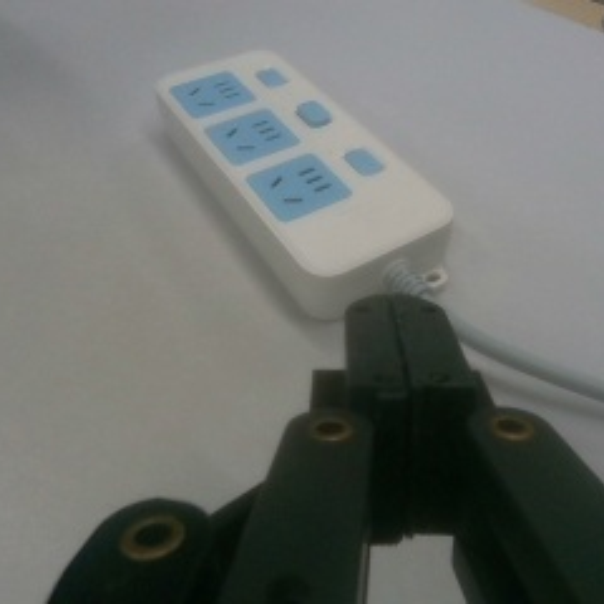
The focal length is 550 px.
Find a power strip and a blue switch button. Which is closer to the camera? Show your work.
Power strip: at (335, 210), depth ≈ 22.0 cm
Blue switch button: at (313, 114), depth ≈ 25.9 cm
Compare the depths: 22.0 < 25.9
Closer: power strip
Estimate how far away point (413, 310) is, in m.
0.117
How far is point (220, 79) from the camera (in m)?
0.281
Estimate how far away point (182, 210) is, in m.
0.262
